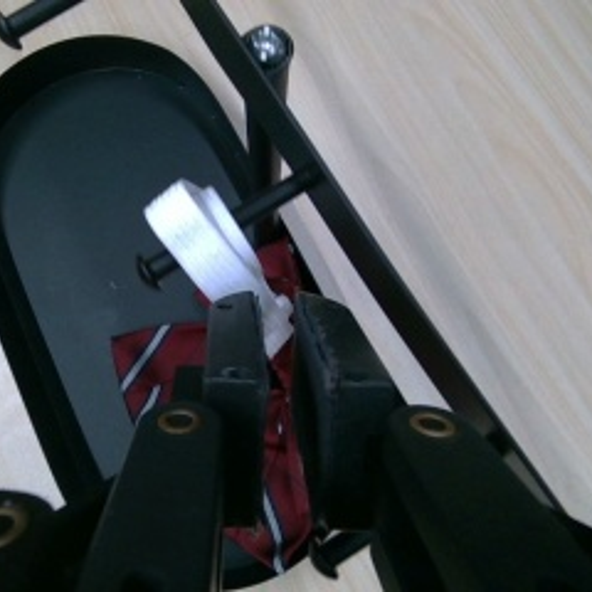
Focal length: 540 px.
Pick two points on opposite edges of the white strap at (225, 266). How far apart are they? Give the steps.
Physical size ≈ 1.1 cm
Edges: (200, 287), (250, 247)
Size in the image = √((250 - 200)² + (287 - 247)²) = 64 px
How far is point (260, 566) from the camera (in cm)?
26.4
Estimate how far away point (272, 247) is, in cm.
27.0
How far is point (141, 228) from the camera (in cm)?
30.4
